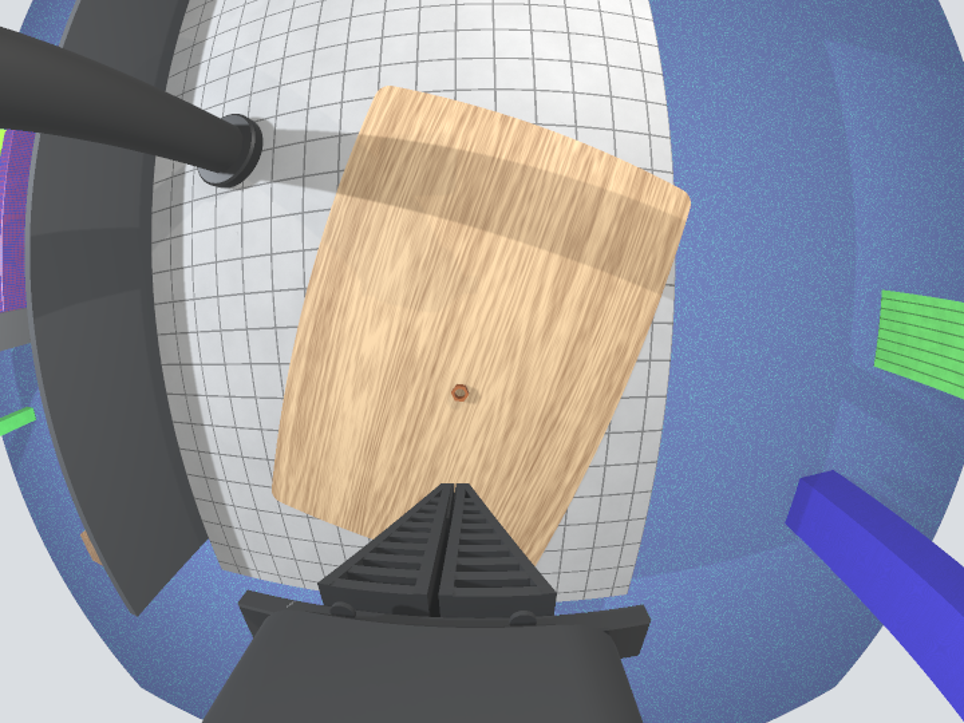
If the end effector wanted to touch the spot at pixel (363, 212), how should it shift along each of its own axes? 113 millimetres left, then 161 millimetres up, then 266 millimetres forward
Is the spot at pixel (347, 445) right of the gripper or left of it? Left
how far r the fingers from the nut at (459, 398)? 274 millimetres
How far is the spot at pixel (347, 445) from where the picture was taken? 427 millimetres
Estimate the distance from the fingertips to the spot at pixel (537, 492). 331 millimetres
